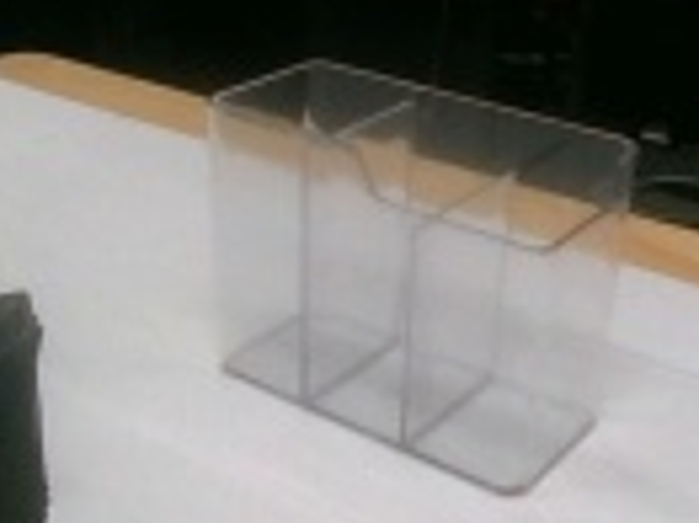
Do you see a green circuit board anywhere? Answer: Nope.
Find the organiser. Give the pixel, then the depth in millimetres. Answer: (424, 264), 341 millimeters
